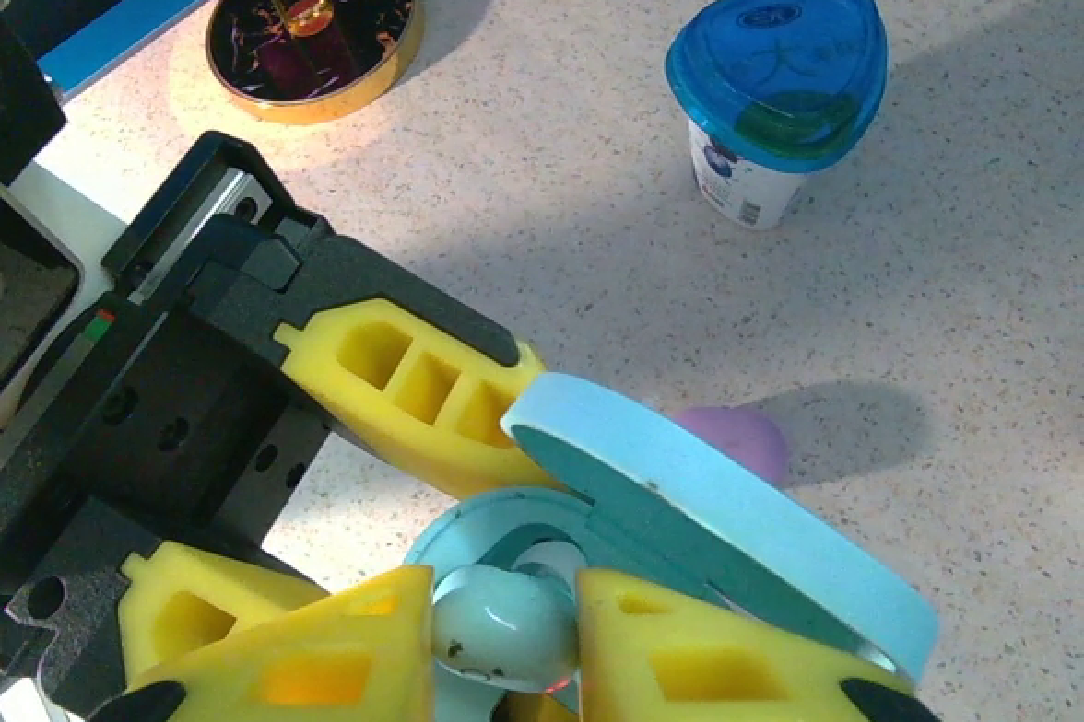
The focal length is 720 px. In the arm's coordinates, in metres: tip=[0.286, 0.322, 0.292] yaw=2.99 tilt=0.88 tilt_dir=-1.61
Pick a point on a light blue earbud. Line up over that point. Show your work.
Light blue earbud: pixel (504, 621)
Spot straight below the gripper: (507, 604)
Offset right in the picture ≈ 0.000 m
Offset up in the picture ≈ -0.003 m
Picture right, in the arm's axes = (cos(yaw), sin(yaw)) = (cos(2.99), sin(2.99)) = (-0.989, 0.151)
Picture up, in the arm's axes = (-sin(yaw), cos(yaw)) = (-0.151, -0.989)
Move = offset right * picture right + offset up * picture up = 0.000 * (-0.989, 0.151) + (-0.003) * (-0.151, -0.989) = (0.000, 0.003) m
New position = tip + move = (0.286, 0.322) + (0.000, 0.003) = (0.286, 0.325) m
Length of the move = sqrt(0.000^2 + 0.003^2) = 0.003 m
Lined up to begin with (within 0.02 m)? 0.003 < 0.02, so yes
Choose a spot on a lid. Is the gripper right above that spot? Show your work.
Lid: pixel (716, 524)
Spot straight below the gripper: (507, 604)
Offset right in the picture ≈ 0.024 m
Offset up in the picture ≈ 0.006 m
Picture right, in the arm's axes = (cos(yaw), sin(yaw)) = (cos(2.99), sin(2.99)) = (-0.989, 0.151)
Picture up, in the arm's axes = (-sin(yaw), cos(yaw)) = (-0.151, -0.989)
Move = offset right * picture right + offset up * picture up = 0.024 * (-0.989, 0.151) + 0.006 * (-0.151, -0.989) = (-0.025, -0.002) m
New position = tip + move = (0.286, 0.322) + (-0.025, -0.002) = (0.261, 0.320) m
Length of the move = sqrt((-0.025)^2 + (-0.002)^2) = 0.025 m
Lined up (within 0.02 m)? 0.025 >= 0.02, so no
